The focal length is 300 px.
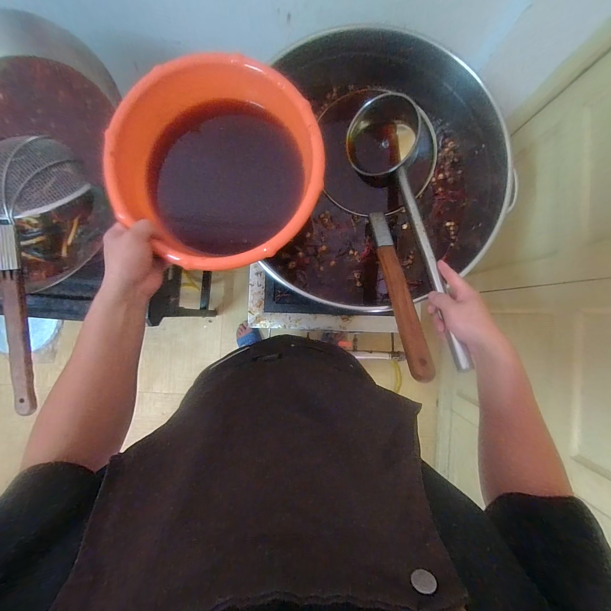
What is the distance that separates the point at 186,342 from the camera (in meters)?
1.570

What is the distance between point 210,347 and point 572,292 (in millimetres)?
1461

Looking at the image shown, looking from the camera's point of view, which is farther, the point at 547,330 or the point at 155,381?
the point at 155,381

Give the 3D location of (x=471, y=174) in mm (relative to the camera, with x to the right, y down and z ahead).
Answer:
(357, -281, 646)

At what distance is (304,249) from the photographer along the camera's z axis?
0.675 m

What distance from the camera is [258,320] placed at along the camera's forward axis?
3.619 ft

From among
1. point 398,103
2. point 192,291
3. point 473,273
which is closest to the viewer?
point 398,103

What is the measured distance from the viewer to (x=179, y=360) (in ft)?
5.165

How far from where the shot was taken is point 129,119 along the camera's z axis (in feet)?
1.400

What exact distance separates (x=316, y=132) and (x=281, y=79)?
8.4cm

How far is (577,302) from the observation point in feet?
2.679

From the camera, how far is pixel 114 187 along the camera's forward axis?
0.431m

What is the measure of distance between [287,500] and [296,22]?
40.58 inches

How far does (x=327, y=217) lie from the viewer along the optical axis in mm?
674

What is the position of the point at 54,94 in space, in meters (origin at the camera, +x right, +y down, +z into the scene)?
(-0.548, -0.461, 0.656)

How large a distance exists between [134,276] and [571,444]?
1.064 meters

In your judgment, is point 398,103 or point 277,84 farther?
point 398,103

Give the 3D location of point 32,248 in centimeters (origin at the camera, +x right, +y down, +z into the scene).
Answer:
(-62.4, -13.0, 68.7)

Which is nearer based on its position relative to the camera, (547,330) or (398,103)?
(398,103)

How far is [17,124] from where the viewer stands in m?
0.662

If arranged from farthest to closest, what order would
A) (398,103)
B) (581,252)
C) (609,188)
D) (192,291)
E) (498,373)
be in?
(192,291) → (581,252) → (609,188) → (398,103) → (498,373)

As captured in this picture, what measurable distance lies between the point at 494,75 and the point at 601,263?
24.38 inches

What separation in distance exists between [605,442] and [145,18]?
1.542 m
